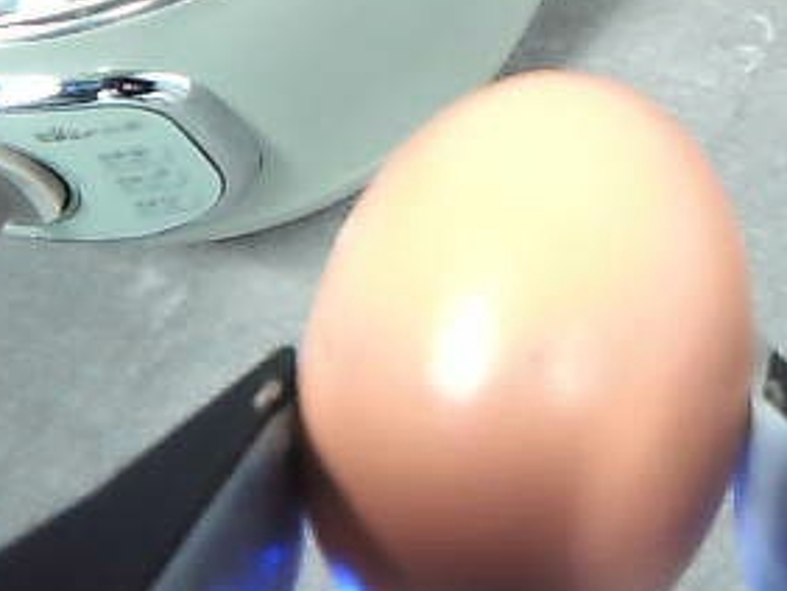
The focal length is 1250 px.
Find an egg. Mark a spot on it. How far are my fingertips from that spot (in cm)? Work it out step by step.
Where the fingertips would meet: pixel (520, 378), depth ≈ 13.4 cm
Egg: pixel (528, 347), depth ≈ 10.2 cm
Forward = object depth − fingertip depth = 10.2 − 13.4 = -3.2 cm
Right of the fingertips ≈ 0.1 cm
Down from the fingertips ≈ -0.9 cm
Total distance = √(forward² + right² + down²) = √((-3.2)² + 0.1² + (-0.9)²) = 3.3 cm
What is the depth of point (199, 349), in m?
0.385
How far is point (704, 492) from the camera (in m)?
0.109
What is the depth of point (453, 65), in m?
0.358
